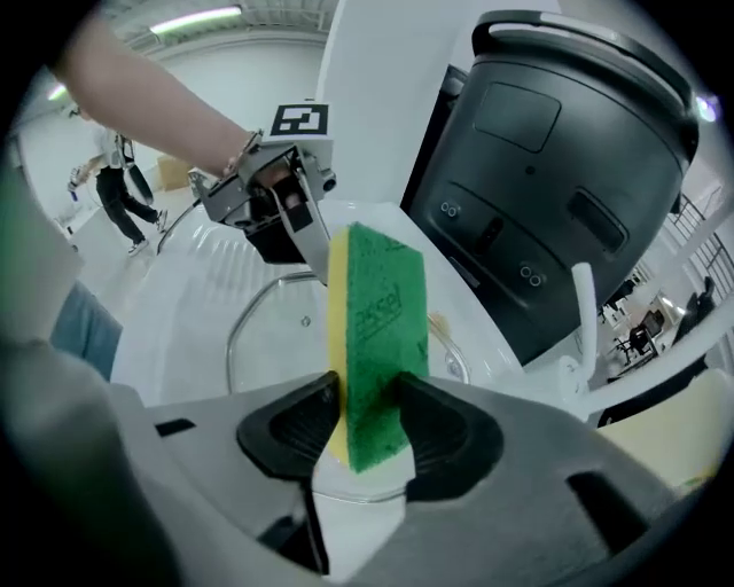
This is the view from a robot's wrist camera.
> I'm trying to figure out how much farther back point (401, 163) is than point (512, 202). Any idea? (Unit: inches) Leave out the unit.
4.1
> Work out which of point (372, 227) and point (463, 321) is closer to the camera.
point (463, 321)
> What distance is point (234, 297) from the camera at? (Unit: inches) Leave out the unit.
8.7
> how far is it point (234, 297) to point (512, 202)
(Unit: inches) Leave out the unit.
20.1
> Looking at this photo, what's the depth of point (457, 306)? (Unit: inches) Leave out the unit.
9.4
